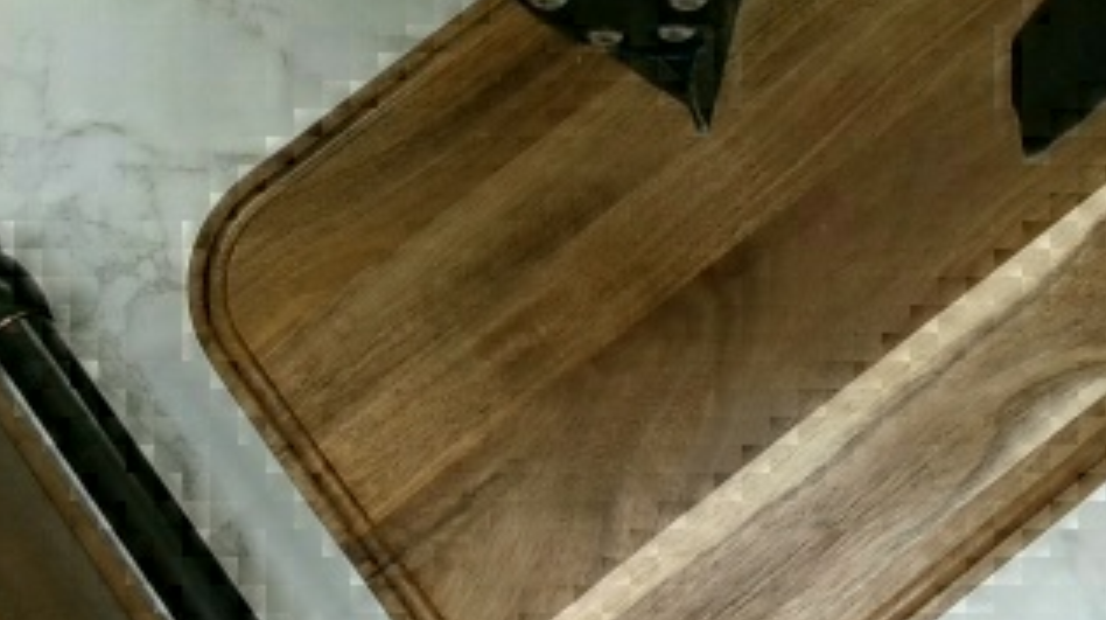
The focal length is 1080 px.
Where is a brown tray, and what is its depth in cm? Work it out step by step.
Pixel: (684, 387)
Endpoints: (563, 43), (977, 576)
Apparent size = √((977 - 563)² + (576 - 43)²) = 675 px
True size ≈ 27.8 cm
Depth = focal length × true size / apparent size = 1080 × 27.8 / 675 = 44.5 cm
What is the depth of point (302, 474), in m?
0.434
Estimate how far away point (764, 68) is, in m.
0.458
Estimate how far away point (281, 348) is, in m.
0.444
